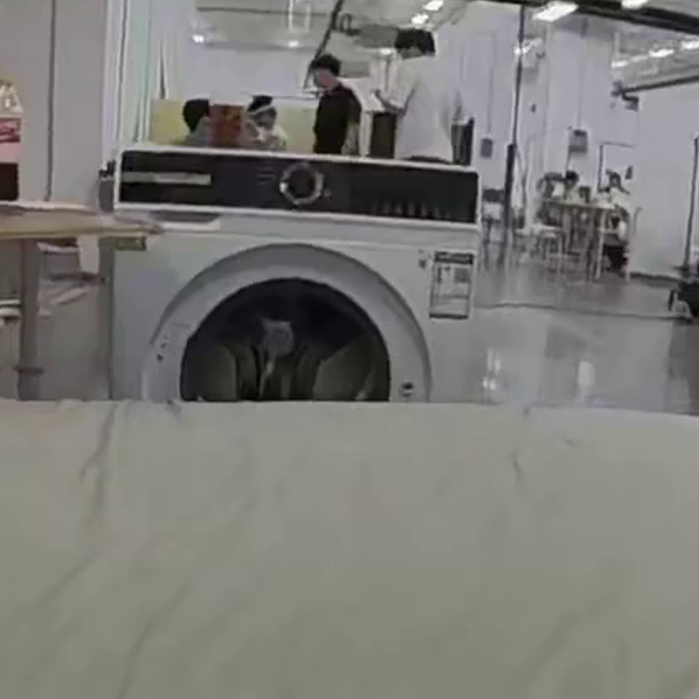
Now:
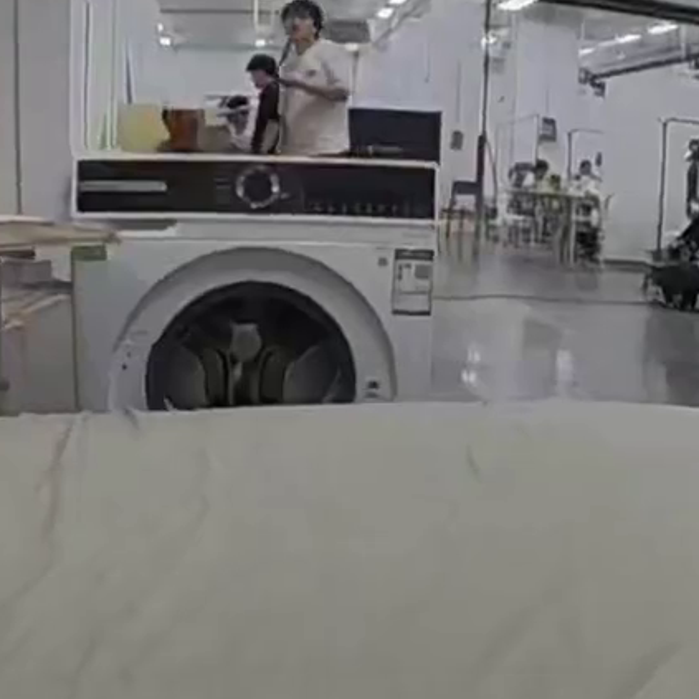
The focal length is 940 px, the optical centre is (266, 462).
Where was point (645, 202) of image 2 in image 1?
[674, 217]
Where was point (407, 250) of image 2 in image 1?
[447, 253]
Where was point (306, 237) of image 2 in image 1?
[347, 236]
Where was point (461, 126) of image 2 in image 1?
[492, 134]
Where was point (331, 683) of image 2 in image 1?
[385, 675]
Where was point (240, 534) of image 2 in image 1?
[288, 526]
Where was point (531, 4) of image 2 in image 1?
[567, 15]
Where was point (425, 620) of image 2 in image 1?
[476, 617]
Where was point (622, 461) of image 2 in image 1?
[662, 471]
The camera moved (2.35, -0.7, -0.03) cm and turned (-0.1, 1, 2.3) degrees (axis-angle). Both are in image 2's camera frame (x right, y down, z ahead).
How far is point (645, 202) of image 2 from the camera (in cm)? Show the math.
Match in image 1: (674, 217)
Lens distortion: too large to triangulate
Depth by eye ≈ 713.1 cm
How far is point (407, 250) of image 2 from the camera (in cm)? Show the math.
Match in image 1: (447, 253)
Lens distortion: small
With the camera's turn undone = (447, 253) rotated by (0.1, -1, -2.3) degrees = (422, 245)
Parallax in x = 422 - 407 = 15 px
Pixels from centre = 422 - 266 = 156 px
Depth = (focal length * move right - pixels from centre * move ahead) / parallax = (940 * 2.35 - 156 * (-0.03)) / 15 = (2209 - (-4.68)) / 15 = 2213.68 / 15 = 147.6 cm
